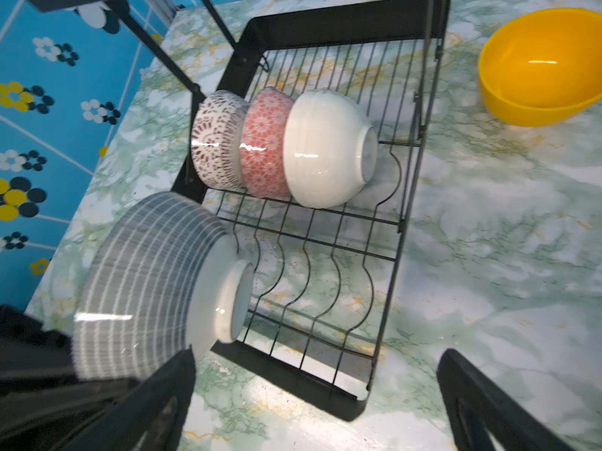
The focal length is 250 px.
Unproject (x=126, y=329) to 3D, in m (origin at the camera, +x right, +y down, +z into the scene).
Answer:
(-0.080, 0.045, 0.120)

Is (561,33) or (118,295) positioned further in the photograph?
(561,33)

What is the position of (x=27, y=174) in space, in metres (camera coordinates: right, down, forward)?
(-0.503, -0.088, 0.480)

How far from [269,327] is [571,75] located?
40.2cm

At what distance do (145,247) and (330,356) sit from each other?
211 millimetres

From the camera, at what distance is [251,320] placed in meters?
0.303

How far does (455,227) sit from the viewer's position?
0.864 feet

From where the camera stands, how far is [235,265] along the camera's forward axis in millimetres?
170

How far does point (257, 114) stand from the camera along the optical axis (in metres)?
0.243

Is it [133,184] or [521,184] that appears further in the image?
[133,184]

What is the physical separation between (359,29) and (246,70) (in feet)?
0.581

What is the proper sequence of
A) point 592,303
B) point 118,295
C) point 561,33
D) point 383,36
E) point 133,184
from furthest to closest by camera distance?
point 133,184 → point 383,36 → point 561,33 → point 592,303 → point 118,295

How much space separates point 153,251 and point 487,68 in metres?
0.352

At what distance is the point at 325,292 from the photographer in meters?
0.286

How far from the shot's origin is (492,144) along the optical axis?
27.6cm

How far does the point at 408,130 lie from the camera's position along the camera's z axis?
12.13 inches

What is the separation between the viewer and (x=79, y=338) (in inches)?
4.55
